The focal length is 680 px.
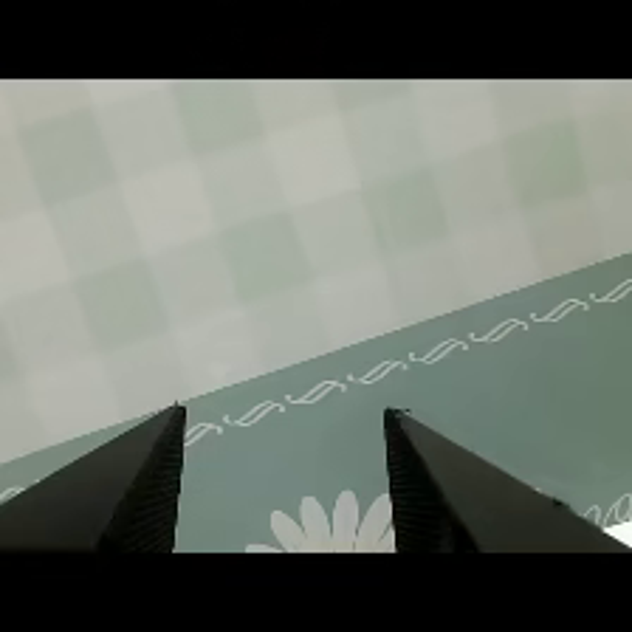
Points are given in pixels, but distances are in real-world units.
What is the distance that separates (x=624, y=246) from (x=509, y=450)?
0.128 m

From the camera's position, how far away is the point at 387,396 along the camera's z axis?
367 millimetres

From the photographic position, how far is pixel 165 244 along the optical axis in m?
0.348

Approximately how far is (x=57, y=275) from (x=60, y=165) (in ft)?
0.181

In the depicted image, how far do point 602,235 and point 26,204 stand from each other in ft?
0.996

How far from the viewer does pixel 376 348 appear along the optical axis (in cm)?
36.3

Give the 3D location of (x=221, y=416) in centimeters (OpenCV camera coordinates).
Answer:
(-3.9, 4.7, 36.0)

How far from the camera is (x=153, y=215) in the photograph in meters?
0.346

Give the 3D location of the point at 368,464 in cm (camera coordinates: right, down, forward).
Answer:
(4.0, 7.5, 36.9)

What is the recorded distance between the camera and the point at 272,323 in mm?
357

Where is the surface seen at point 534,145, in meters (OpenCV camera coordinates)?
(0.128, -0.097, 0.360)

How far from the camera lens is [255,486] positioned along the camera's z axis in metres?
0.365

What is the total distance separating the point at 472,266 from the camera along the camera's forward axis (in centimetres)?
36.4

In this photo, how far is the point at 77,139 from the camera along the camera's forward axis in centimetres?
33.9

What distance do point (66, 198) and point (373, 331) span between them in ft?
0.566

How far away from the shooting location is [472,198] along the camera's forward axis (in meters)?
0.360

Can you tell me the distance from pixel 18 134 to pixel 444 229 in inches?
8.76

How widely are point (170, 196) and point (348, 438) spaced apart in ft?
0.521
